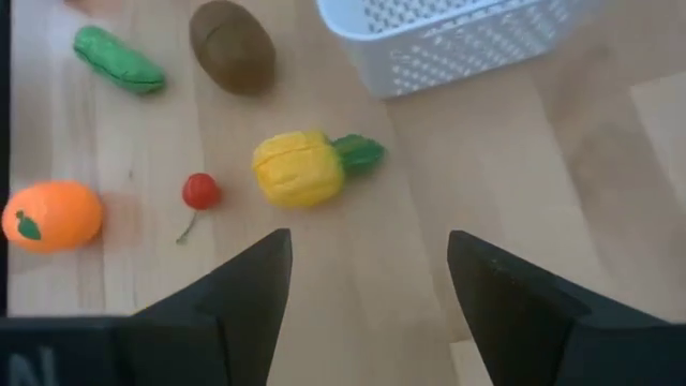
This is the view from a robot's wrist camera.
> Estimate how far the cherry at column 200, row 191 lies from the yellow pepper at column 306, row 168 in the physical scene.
Roughly 8.7 cm
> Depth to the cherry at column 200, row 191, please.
Roughly 24.1 cm
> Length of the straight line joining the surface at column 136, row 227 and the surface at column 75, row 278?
Roughly 6.5 cm
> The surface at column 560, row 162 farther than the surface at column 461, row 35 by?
Roughly 4.1 cm
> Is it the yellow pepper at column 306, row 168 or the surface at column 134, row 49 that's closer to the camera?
The yellow pepper at column 306, row 168
